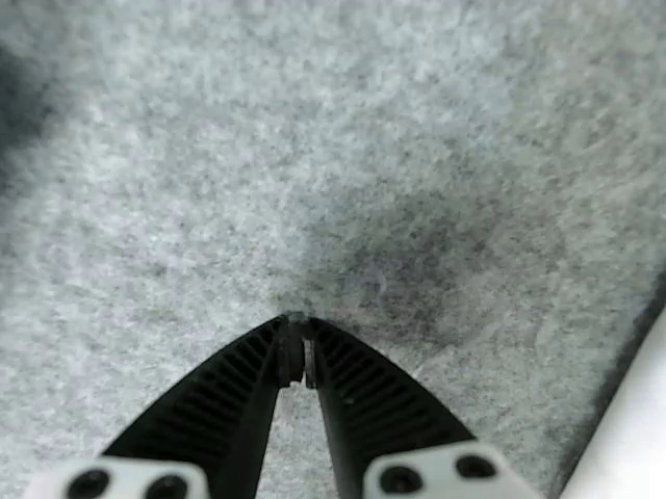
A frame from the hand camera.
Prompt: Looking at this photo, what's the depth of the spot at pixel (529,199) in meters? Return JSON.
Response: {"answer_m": 0.123}

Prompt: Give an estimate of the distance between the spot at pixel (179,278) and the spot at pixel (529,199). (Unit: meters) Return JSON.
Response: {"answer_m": 0.095}

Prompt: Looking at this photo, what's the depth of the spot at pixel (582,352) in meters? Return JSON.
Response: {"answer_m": 0.150}

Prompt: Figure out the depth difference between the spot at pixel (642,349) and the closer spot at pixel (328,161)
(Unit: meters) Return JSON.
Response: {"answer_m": 0.034}

